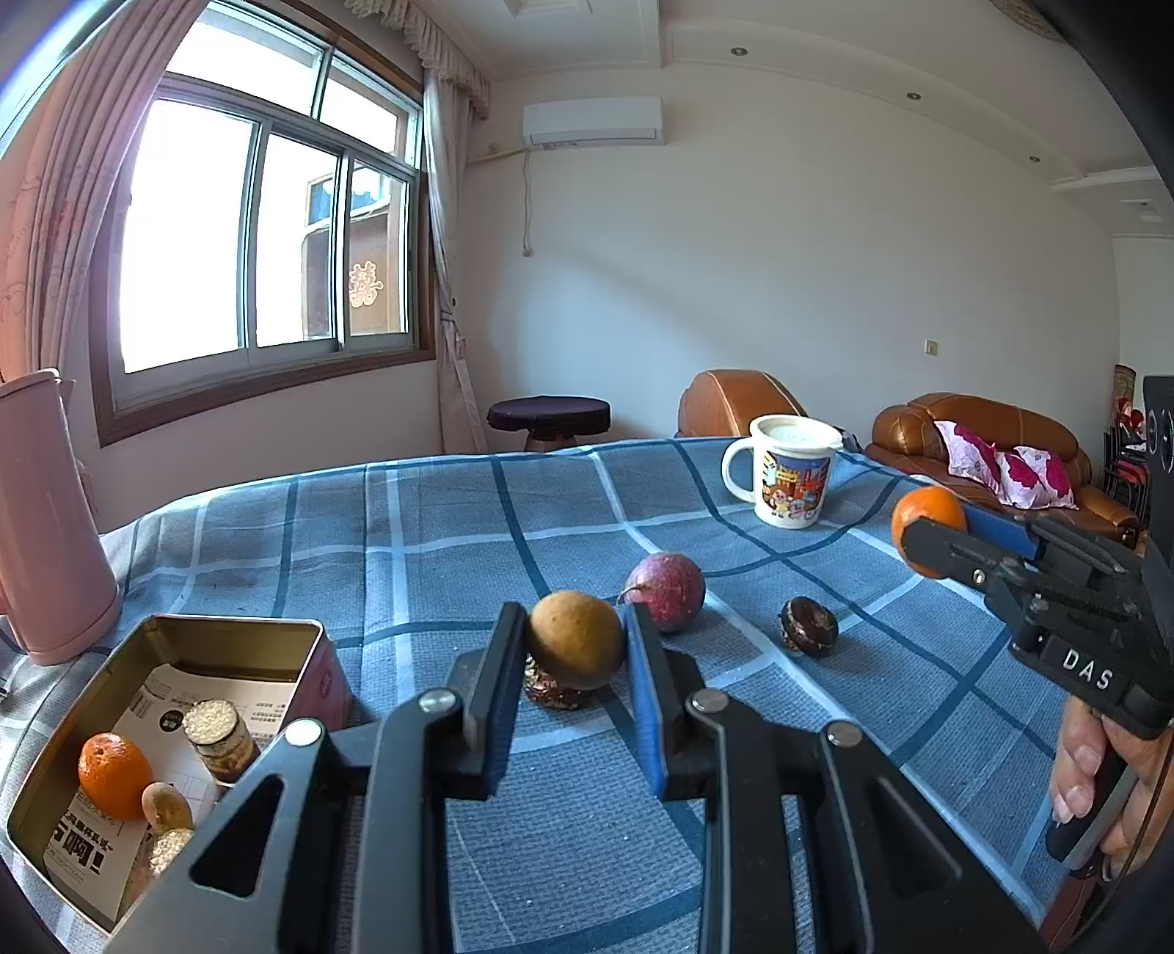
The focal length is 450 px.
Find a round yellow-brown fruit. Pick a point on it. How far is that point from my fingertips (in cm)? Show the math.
Where the fingertips would meet: at (572, 619), depth ≈ 13.1 cm
Round yellow-brown fruit: at (577, 634), depth ≈ 10.5 cm
Forward = object depth − fingertip depth = 10.5 − 13.1 = -2.6 cm
Right of the fingertips ≈ 0.1 cm
Down from the fingertips ≈ -0.3 cm
Distance = √(forward² + right² + down²) = √((-2.6)² + 0.1² + (-0.3)²) = 2.6 cm
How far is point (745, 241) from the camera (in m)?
2.045
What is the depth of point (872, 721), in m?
0.180
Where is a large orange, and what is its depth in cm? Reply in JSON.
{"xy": [939, 505], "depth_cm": 13.5}
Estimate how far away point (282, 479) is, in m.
0.383
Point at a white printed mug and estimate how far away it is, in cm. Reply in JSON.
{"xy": [792, 448], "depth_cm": 38.1}
